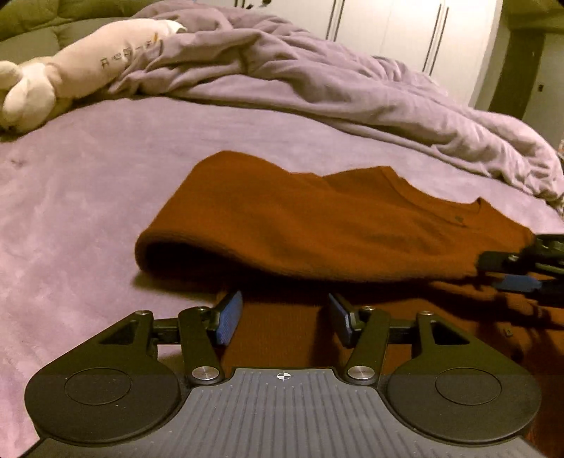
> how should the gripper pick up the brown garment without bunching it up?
pinch an edge and lift slowly
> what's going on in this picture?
a brown garment is partly folded over on a light purple bed, with black grippers around it, a bunched-up cover behind it and a plush toy off to the left.
> From this vantage point, how far off is the rust-orange knit sweater near column 300, row 225?
170 millimetres
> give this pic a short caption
folding a brown top on a bed
> Please tell me the depth of the crumpled purple duvet near column 317, row 70 as seen from the camera.
484 millimetres
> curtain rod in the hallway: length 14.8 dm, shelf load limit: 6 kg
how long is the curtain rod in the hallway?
the curtain rod is 14.8 dm long.
